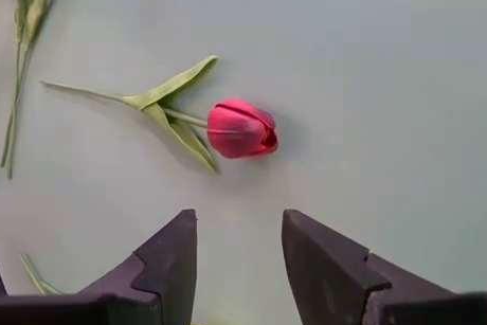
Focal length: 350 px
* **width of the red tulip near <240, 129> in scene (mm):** 40
